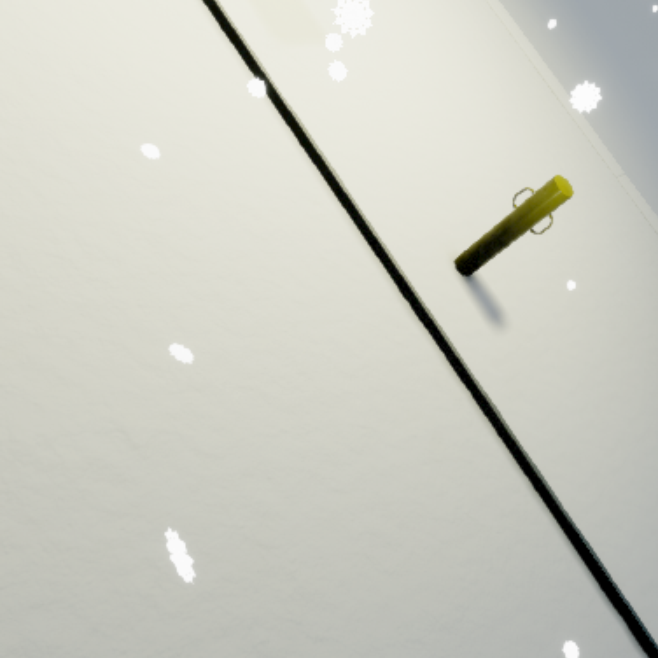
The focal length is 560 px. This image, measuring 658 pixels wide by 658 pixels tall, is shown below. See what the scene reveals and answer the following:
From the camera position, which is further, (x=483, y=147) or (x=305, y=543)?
(x=483, y=147)

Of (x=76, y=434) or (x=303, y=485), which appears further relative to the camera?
(x=303, y=485)

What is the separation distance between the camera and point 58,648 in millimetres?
2521

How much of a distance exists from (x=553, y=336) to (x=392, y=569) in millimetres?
3024

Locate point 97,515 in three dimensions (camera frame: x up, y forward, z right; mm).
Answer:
(-991, 2879, -1224)

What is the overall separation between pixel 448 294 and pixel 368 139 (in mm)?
1710

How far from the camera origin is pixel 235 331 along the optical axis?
153 inches

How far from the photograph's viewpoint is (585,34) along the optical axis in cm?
1119

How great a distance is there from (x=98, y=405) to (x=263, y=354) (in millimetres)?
1159

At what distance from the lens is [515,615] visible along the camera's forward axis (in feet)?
12.8

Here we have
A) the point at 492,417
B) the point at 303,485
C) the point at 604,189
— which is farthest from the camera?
the point at 604,189

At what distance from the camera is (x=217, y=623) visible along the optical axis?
292cm

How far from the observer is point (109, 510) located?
9.59 feet

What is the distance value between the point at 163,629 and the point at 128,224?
253cm

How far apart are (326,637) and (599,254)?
5.58 m

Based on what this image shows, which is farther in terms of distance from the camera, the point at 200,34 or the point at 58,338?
the point at 200,34

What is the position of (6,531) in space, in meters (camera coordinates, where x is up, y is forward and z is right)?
(-0.99, 2.65, -1.57)

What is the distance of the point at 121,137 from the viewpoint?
4.17 metres

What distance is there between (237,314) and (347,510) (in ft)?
5.05

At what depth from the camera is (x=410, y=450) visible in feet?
13.6

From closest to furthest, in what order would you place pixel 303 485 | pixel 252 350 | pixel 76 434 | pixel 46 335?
1. pixel 76 434
2. pixel 46 335
3. pixel 303 485
4. pixel 252 350

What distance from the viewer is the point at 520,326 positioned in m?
5.31

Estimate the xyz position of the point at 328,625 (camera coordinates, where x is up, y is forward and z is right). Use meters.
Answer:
(-1.77, 3.20, -0.01)
